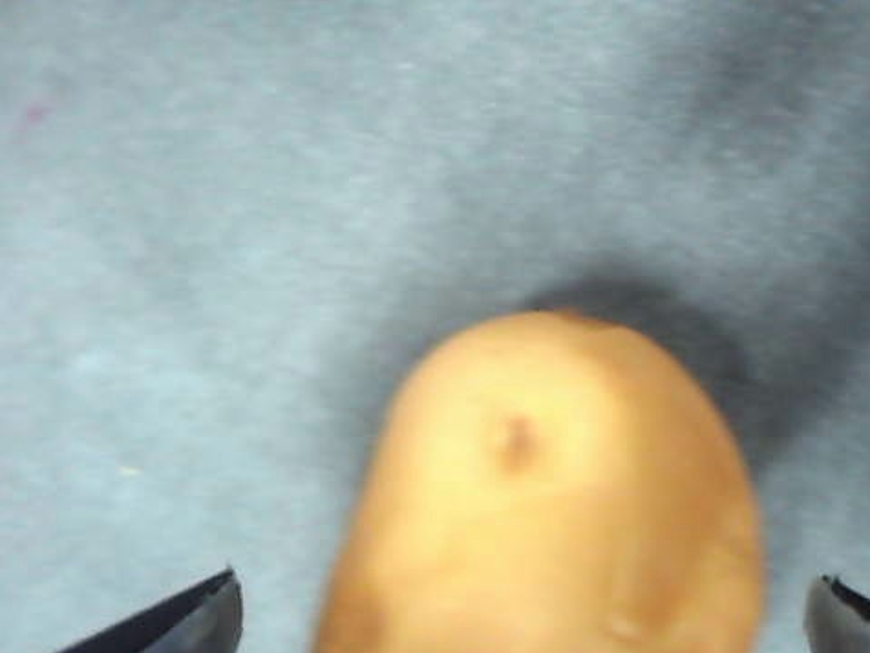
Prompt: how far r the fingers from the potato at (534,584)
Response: 1.4 in

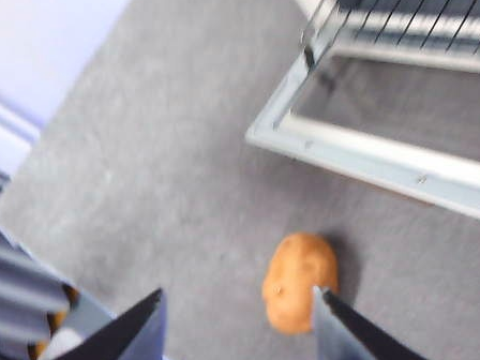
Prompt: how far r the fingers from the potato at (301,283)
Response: 11.0 in

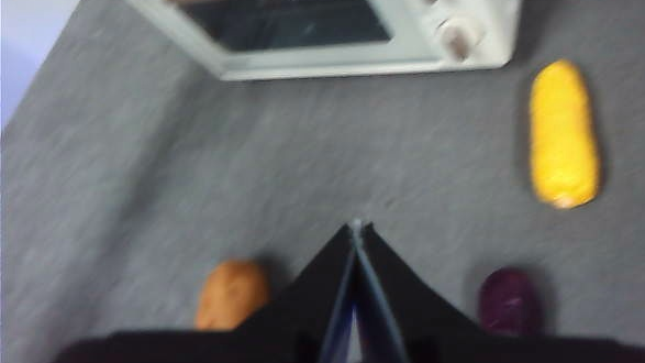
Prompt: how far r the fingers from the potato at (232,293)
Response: 13.3 in

